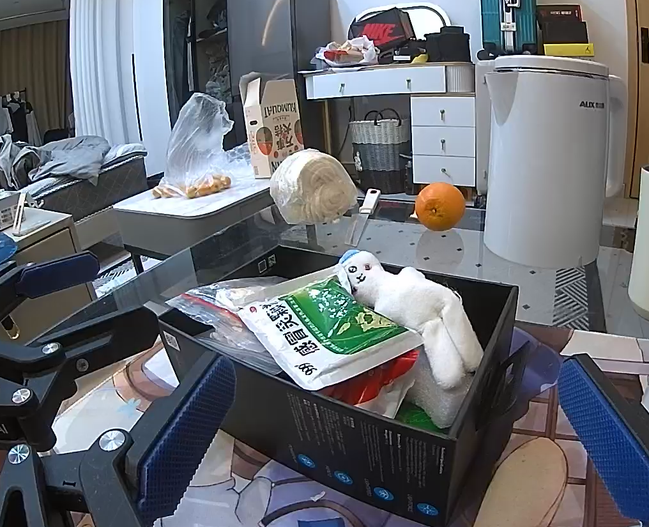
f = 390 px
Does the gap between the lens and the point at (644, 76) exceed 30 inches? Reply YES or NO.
YES

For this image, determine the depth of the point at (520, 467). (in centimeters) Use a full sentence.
The distance between the lens and the point at (520, 467) is 17.0 centimeters.

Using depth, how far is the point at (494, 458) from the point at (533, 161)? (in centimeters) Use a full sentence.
Measured in 3D, the distance from the point at (494, 458) to the point at (533, 161) is 29.0 centimeters.

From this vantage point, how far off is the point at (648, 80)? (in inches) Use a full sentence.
The point at (648, 80) lies at roughly 57.6 inches from the camera.

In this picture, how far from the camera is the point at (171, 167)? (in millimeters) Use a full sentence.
Along the camera's viewing axis, the point at (171, 167) is 1236 millimeters out.

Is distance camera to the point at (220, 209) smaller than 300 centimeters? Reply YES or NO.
YES

